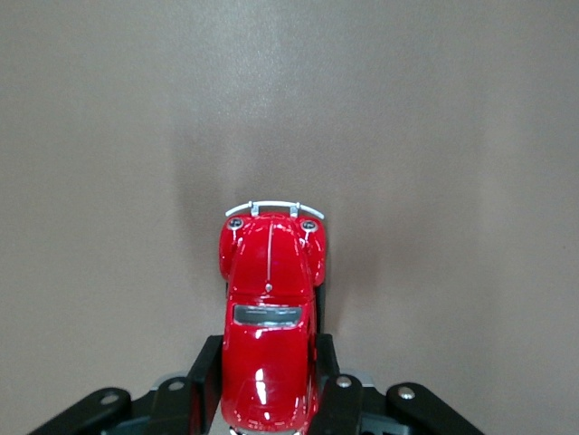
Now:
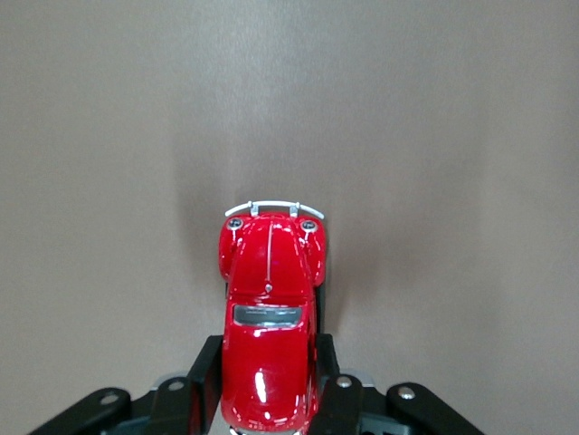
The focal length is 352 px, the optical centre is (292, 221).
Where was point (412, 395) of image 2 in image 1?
on the gripper
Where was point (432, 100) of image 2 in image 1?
[431, 344]
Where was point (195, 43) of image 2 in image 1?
[216, 291]
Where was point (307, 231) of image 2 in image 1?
moved
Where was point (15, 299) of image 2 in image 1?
out of view
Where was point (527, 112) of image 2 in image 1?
[517, 357]
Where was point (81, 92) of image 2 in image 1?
[112, 327]
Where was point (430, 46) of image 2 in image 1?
[430, 300]
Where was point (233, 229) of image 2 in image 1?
moved
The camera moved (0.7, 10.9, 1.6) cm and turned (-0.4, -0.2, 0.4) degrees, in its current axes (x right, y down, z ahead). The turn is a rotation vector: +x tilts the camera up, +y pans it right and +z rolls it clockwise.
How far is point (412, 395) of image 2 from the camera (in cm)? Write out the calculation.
Same point in image 1: it moves with the camera, so can't triangulate
Estimated depth ≈ 10.5 cm
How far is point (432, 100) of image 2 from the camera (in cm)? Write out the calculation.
Same point in image 1: (431, 344)
Lens distortion: small
Corrected for the turn = (431, 344) rotated by (0.4, 0.2, -0.4) degrees = (433, 340)
Shift in y = 340 - 100 = 240 px
Pixels from centre = 340 - 221 = 119 px
Depth = (focal length * move down - pixels from centre * move ahead) / shift = (352 * 10.9 - 119 * 1.6) / 240 = (3836.8 - 190.4) / 240 = 3646.4 / 240 = 15.2 cm
